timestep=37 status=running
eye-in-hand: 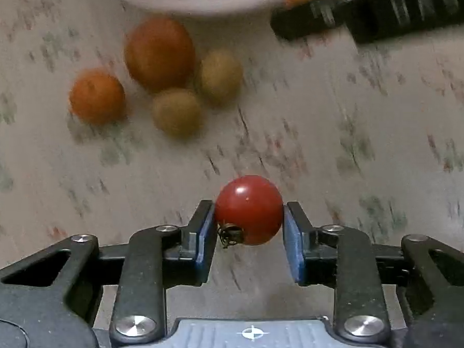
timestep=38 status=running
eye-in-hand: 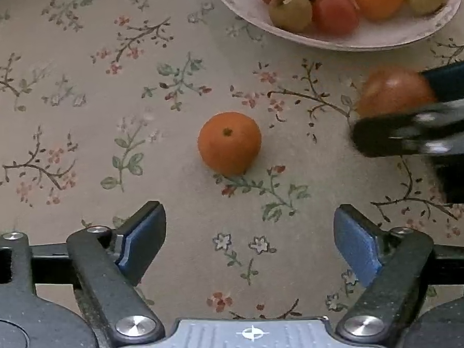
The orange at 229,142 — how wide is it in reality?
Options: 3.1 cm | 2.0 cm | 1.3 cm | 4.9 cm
3.1 cm
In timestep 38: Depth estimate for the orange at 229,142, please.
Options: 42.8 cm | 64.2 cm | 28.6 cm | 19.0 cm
19.0 cm
